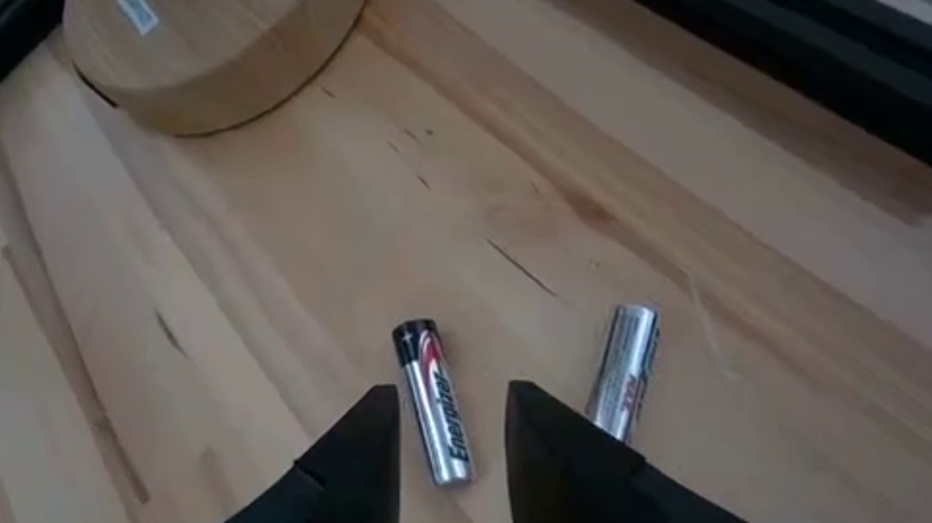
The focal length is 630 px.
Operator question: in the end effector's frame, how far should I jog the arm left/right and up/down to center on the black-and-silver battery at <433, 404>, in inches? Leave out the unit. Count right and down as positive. [0.2, 1.4]
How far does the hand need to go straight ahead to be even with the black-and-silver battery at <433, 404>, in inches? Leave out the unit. 2.5
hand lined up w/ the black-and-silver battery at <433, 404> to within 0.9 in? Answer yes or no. no
